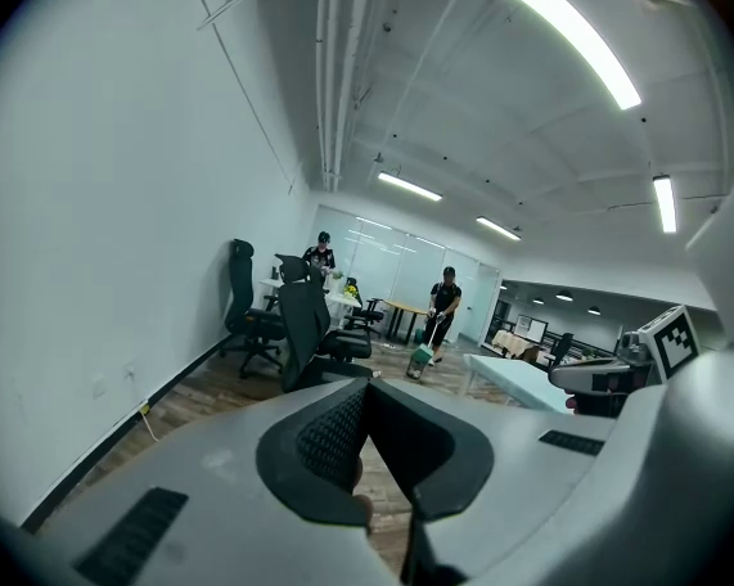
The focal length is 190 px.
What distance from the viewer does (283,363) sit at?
192.2 cm

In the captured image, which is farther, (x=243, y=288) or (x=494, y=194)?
(x=494, y=194)

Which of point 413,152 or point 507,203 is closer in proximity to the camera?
point 413,152

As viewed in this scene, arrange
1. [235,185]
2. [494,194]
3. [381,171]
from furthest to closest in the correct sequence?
[494,194], [381,171], [235,185]

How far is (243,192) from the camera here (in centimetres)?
140.0

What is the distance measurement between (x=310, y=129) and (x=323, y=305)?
268.2 centimetres

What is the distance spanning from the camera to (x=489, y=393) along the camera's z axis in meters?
2.371

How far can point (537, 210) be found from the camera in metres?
3.385

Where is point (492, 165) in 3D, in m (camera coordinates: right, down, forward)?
(2.286, -2.293, 2.763)

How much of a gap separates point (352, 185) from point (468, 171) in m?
2.446

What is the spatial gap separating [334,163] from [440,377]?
360.7 centimetres

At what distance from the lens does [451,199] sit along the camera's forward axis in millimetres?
4373

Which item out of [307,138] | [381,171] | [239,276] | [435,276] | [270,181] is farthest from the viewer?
[435,276]

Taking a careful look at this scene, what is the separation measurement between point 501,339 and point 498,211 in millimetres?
3061

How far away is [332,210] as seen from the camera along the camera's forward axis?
3.965 meters

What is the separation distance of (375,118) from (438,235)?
292.2cm

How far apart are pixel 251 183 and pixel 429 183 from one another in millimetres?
3708

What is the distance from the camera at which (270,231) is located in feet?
7.735

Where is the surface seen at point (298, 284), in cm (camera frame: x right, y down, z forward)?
(-41.6, -5.0, 115.0)

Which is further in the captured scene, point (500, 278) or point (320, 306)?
point (500, 278)

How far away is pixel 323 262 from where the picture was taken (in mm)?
2922

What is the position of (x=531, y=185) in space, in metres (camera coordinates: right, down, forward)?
(3.166, -2.031, 2.776)

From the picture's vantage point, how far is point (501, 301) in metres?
5.908
